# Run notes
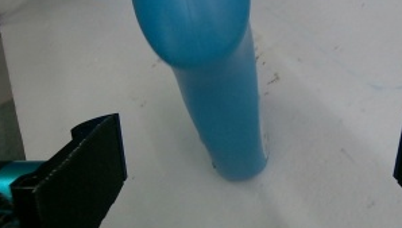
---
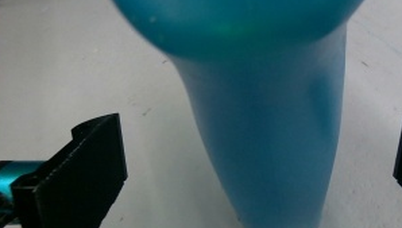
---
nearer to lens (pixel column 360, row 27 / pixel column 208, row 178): pixel column 208, row 178
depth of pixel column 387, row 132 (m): 0.166
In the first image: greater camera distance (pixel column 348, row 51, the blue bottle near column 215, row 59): pixel column 348, row 51
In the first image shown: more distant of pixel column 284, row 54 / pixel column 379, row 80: pixel column 284, row 54
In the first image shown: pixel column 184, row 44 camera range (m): 0.113
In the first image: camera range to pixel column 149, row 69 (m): 0.328
